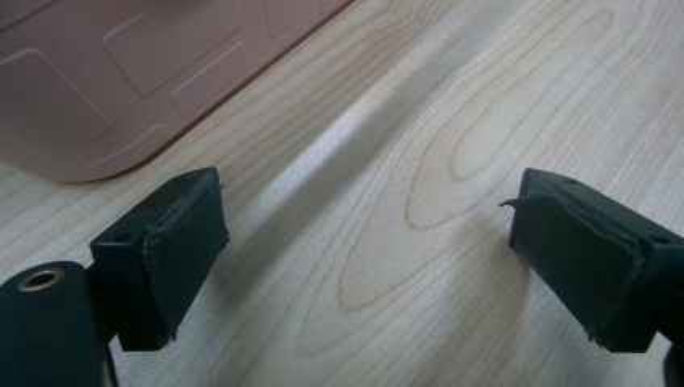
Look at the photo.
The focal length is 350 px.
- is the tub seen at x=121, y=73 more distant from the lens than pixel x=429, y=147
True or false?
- False.
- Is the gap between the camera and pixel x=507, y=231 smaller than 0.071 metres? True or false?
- False.
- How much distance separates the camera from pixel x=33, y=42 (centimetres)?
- Pixel x=33, y=42 sits about 6.4 centimetres away.
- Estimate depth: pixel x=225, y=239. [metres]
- About 0.098 metres from the camera.
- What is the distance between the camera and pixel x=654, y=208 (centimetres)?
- Somewhere near 10.5 centimetres.
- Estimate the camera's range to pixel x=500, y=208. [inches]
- Close to 4.1 inches.
